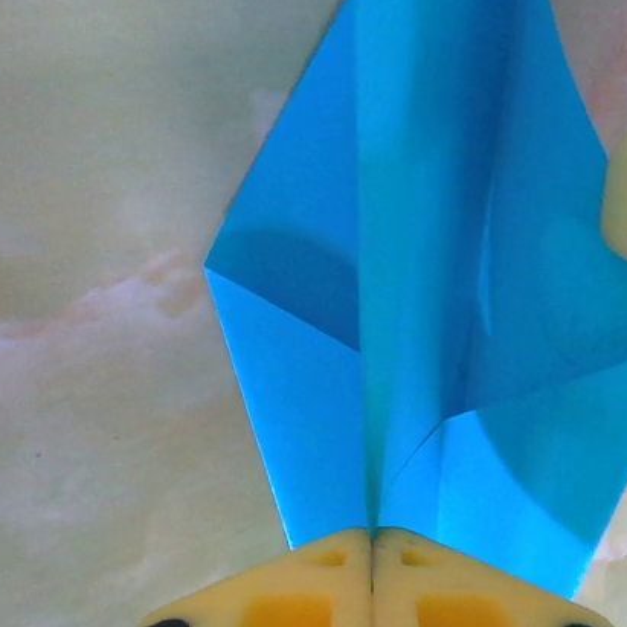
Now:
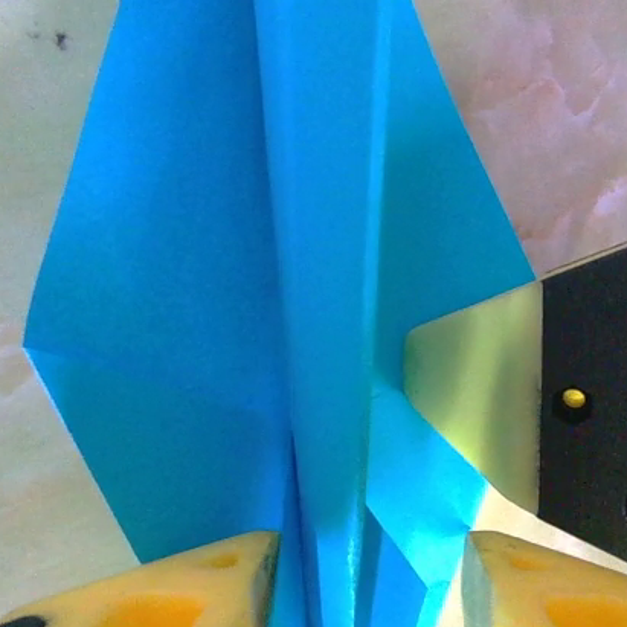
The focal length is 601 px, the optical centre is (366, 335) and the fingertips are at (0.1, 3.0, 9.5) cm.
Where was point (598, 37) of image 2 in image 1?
out of view
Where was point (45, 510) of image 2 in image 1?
[200, 433]
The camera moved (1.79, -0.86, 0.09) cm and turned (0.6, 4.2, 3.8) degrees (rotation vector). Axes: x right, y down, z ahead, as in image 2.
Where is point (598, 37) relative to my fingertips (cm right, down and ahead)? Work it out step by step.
Same point in image 1: out of view, so can't triangulate
Estimated depth: about 15.7 cm
Right of the camera = (x - centre x) * depth / focal length = (598 - 366) * 15.7 / 601 = 6.1 cm
Down from the camera = (y - centre y) * depth / focal length = (37 - 335) * 15.7 / 601 = -7.8 cm
From the fingertips = (right, down, depth) - fingertips = (6.1, -7.8, 15.7) - (0.1, 3.0, 9.5) = (6.0, -10.8, 6.2) cm
Is that point where the fingertips would close? no
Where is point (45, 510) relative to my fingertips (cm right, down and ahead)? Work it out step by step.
Same point in image 1: (200, 433)
Lens distortion: small
Corrected for the turn = (200, 433) rotated by (-0.6, -4.2, -3.8) degrees = (159, 454)
Parallax in x = 159 - 45 = 114 px
Pixels from centre = 159 - 366 = -207 px
Depth = (focal length * move right - pixels from centre * move ahead) / parallax = (601 * 1.79 - (-207) * 0.09) / 114 = (1075.79 - (-18.63)) / 114 = 1094.42 / 114 = 9.6 cm
Right of the camera = (x - centre x) * depth / focal length = (45 - 366) * 9.6 / 601 = -5.1 cm
Down from the camera = (y - centre y) * depth / focal length = (510 - 335) * 9.6 / 601 = 2.8 cm
From the fingertips = (right, down, depth) - fingertips = (-5.1, 2.8, 9.6) - (0.1, 3.0, 9.5) = (-5.2, -0.2, 0.1) cm
Is that point where the fingertips would close? no
